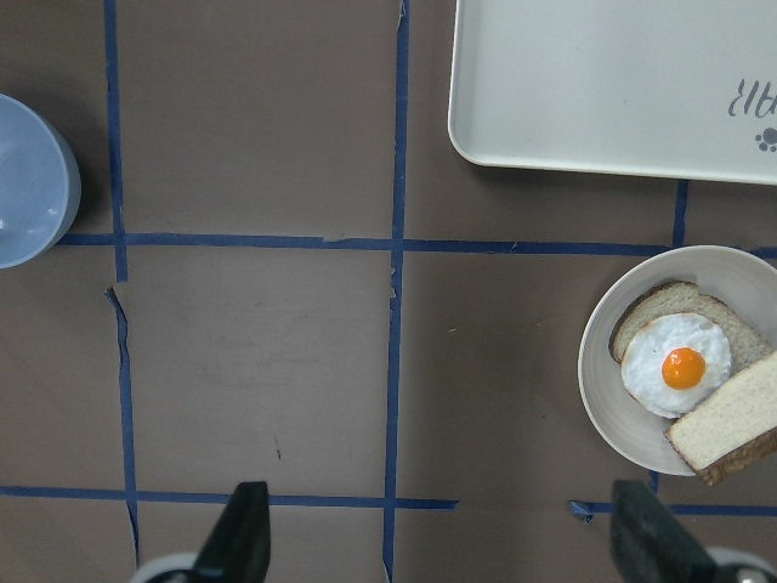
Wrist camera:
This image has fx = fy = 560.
If you want to line up with the bread at pixel <730, 431>, is it a left or a right move? Answer: right
What's the along-axis gap between the gripper tips and the bread at pixel <730, 431>? I need it in inches. Answer: about 10.7in
Should you shift left or right to be lined up with the egg-bearing slice? Answer: right
Please report the left/right offset of the round off-white plate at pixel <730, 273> from the gripper. I need it in inches. Answer: right by 10.6in
From what the wrist cam shows, up or down to be dead-on the round off-white plate? Answer: up
Approach-axis distance from fingertips to the round off-white plate, please. I need it in inches. Answer: about 12.7in
Advance the TCP 7in along its approach direction: would it remain short of the egg-bearing slice? Return a boolean. Answer: true
